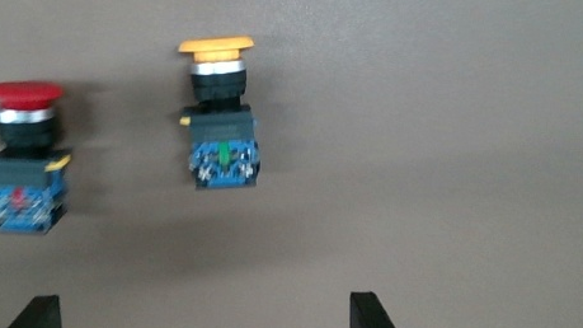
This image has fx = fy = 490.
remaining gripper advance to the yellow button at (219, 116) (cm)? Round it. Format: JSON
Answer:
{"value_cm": 10}
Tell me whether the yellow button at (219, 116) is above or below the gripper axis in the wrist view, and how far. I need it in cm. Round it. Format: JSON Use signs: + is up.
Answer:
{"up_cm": 5}
